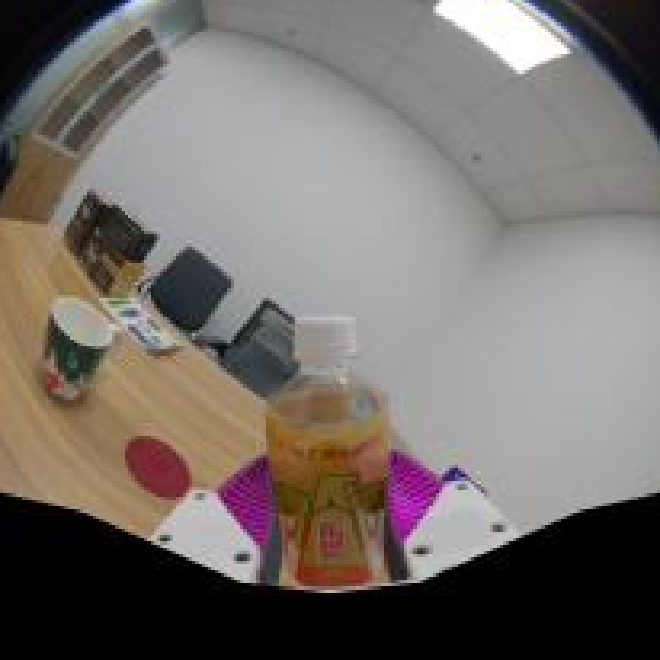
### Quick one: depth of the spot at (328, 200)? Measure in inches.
~64.0 inches

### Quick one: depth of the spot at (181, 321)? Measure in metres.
~1.355 metres

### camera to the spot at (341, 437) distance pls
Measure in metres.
~0.092 metres

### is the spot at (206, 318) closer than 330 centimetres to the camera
Yes

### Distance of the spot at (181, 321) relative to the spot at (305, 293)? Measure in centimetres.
~75.7 centimetres

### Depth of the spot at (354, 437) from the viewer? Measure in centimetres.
~9.3 centimetres

